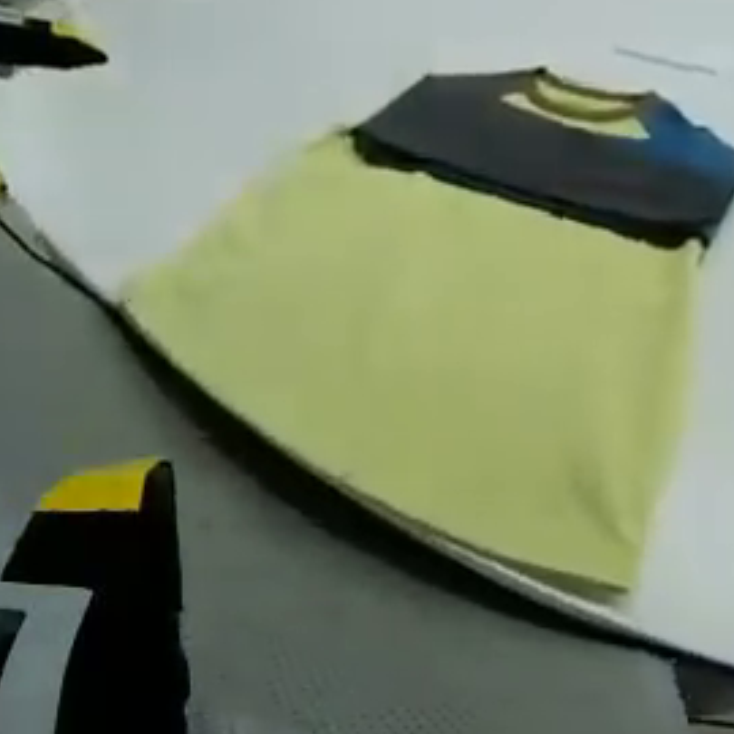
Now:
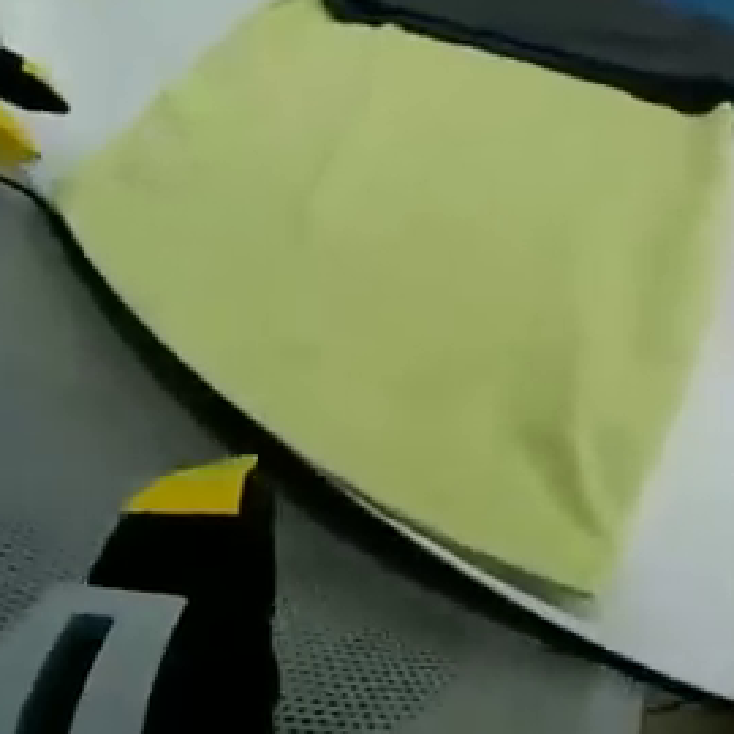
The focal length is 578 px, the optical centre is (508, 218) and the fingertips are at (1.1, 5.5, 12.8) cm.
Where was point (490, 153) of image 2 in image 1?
[514, 284]
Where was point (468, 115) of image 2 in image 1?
[493, 253]
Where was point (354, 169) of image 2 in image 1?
[406, 296]
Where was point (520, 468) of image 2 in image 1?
[564, 506]
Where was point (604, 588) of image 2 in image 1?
[635, 584]
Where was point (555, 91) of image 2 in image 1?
[557, 232]
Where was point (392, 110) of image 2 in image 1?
[427, 247]
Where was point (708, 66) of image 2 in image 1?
[676, 210]
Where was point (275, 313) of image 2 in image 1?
[351, 406]
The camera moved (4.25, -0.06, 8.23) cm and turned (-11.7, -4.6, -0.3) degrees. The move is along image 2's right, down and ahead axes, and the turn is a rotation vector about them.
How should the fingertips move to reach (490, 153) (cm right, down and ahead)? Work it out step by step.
In image 1: (514, 284)
Lens distortion: small
Without the rotation = (514, 284) rotated by (11.7, 4.6, 0.3) degrees = (561, 166)
Disparity in x = 561 - 490 = 71 px
Pixels from centre = 561 - 508 = 53 px
Depth = (focal length * move right - pixels from centre * move ahead) / disparity = (578 * 4.25 - 53 * 8.23) / 71 = (2456.5 - 436.19) / 71 = 2020.31 / 71 = 28.5 cm
Right of the camera = (x - centre x) * depth / focal length = (490 - 508) * 28.5 / 578 = -0.9 cm
Down from the camera = (y - centre y) * depth / focal length = (153 - 218) * 28.5 / 578 = -3.2 cm
From the fingertips = (right, down, depth) - fingertips = (-0.9, -3.2, 28.5) - (1.1, 5.5, 12.8) = (-2.0, -8.7, 15.7) cm
Would the fingertips close on that exact spot? no
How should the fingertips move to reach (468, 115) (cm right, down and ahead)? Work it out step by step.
In image 1: (493, 253)
Lens distortion: small
Without the rotation = (493, 253) rotated by (11.7, 4.6, 0.3) degrees = (540, 134)
Disparity in x = 540 - 468 = 72 px
Pixels from centre = 540 - 508 = 32 px
Depth = (focal length * move right - pixels from centre * move ahead) / disparity = (578 * 4.25 - 32 * 8.23) / 72 = (2456.5 - 263.36) / 72 = 2193.14 / 72 = 30.5 cm
Right of the camera = (x - centre x) * depth / focal length = (468 - 508) * 30.5 / 578 = -2.1 cm
Down from the camera = (y - centre y) * depth / focal length = (115 - 218) * 30.5 / 578 = -5.4 cm
From the fingertips = (right, down, depth) - fingertips = (-2.1, -5.4, 30.5) - (1.1, 5.5, 12.8) = (-3.2, -10.9, 17.7) cm
Would the fingertips close on that exact spot? no
